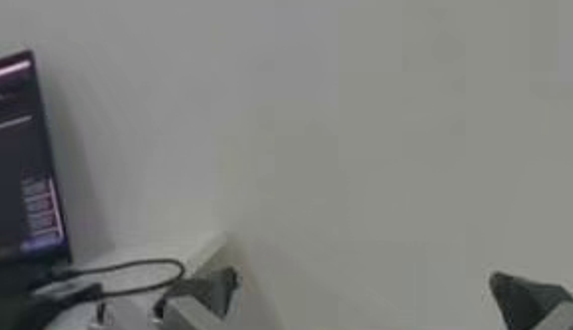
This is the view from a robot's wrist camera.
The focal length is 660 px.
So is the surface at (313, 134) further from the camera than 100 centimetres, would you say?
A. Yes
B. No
B
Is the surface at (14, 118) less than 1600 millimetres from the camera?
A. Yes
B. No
A
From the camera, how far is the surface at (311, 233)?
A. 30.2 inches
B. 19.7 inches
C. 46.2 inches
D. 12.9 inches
A
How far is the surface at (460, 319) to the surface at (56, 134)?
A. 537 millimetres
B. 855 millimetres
A
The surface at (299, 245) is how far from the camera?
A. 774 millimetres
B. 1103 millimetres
A
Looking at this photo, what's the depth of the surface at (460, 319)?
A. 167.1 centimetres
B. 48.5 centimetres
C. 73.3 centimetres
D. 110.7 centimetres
C
